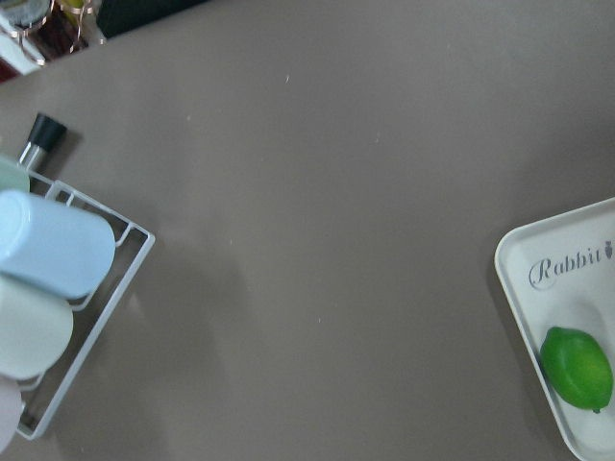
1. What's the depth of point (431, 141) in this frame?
about 468 mm
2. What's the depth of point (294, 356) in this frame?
about 434 mm
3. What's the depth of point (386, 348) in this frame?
about 427 mm
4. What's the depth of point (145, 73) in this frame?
about 518 mm
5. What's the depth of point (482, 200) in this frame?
about 450 mm
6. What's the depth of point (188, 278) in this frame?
about 461 mm
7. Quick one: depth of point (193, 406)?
about 433 mm
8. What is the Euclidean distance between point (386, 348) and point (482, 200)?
about 176 mm
